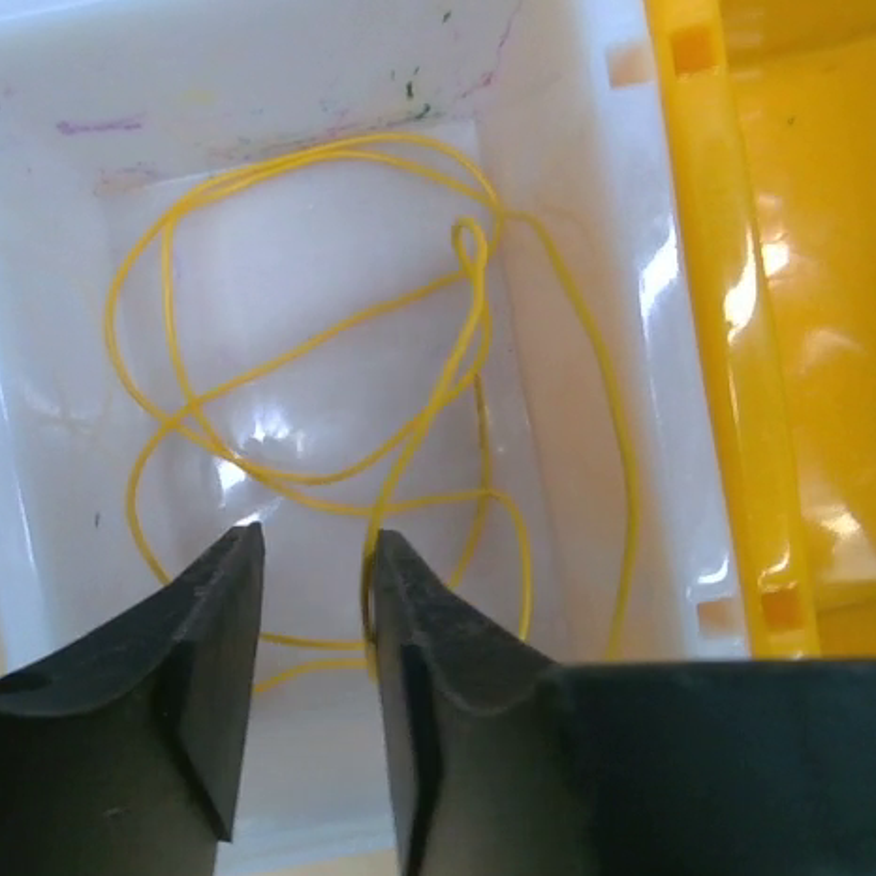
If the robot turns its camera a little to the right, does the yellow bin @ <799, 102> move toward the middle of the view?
Yes.
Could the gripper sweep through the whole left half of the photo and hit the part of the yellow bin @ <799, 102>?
No.
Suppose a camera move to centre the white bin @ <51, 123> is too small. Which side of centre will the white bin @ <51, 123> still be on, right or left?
Left.
